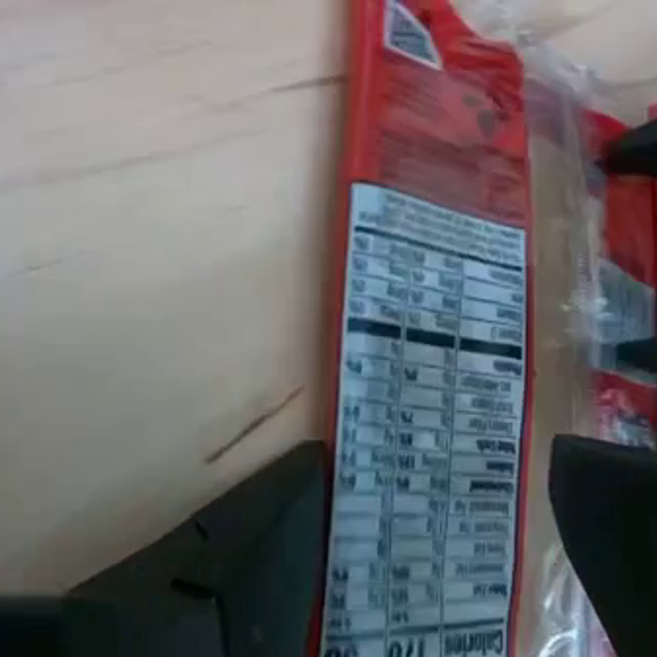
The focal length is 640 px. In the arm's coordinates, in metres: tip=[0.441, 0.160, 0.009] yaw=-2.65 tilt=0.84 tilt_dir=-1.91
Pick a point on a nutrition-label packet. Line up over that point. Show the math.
Nutrition-label packet: at (417, 589)
Where the gripper would land: (419, 469)
Offset right in the picture ≈ 0.001 m
Offset up in the picture ≈ -0.020 m
Picture right, in the arm's axes = (cos(yaw), sin(yaw)) = (cos(-2.65), sin(-2.65)) = (-0.882, -0.472)
Picture up, in the arm's axes = (-sin(yaw), cos(yaw)) = (0.472, -0.882)
Move = offset right × picture right + offset up × picture up = 0.001 × (-0.882, -0.472) + (-0.020) × (0.472, -0.882) = (-0.010, 0.017) m
Target = tip + move = (0.441, 0.160) + (-0.010, 0.017) = (0.431, 0.177) m
Length of the move = √((-0.010)² + 0.017²) = 0.01972 m
Lined up before moving (within 0.02 m)? 0.01972 < 0.02, so yes
